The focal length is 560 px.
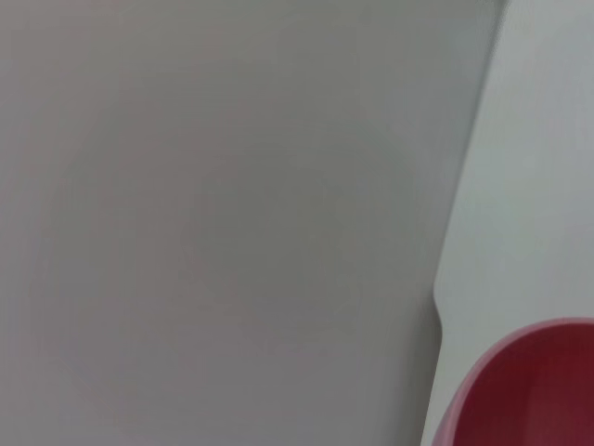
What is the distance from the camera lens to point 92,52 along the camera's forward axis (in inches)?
14.85

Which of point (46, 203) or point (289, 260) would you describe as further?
point (289, 260)

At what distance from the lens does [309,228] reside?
456 mm

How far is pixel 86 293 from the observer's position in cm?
34.9

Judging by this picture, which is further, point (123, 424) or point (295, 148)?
point (295, 148)

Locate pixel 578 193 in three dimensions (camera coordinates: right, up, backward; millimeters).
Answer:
(221, 24, -438)

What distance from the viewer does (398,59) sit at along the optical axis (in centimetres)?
54.7

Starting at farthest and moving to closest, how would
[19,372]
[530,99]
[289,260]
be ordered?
[530,99] → [289,260] → [19,372]

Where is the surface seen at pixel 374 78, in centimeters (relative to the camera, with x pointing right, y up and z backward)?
(7.7, 13.6, -52.4)

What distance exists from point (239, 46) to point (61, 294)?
22.7 centimetres

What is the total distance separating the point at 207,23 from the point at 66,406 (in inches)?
11.08

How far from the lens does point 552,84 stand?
1.734ft

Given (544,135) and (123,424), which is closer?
(123,424)

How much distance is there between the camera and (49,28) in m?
0.364

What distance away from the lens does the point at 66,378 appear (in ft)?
1.099

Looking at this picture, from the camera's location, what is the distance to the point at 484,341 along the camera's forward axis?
1.443 feet

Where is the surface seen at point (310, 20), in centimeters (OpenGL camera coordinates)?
(1.7, 17.4, -48.4)

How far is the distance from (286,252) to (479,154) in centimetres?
24.5

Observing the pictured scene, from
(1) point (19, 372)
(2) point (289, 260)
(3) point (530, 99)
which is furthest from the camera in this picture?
(3) point (530, 99)

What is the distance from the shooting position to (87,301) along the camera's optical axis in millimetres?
348

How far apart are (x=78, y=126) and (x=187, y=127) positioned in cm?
7.5

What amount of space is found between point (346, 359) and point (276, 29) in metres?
0.273

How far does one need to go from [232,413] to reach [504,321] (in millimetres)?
214
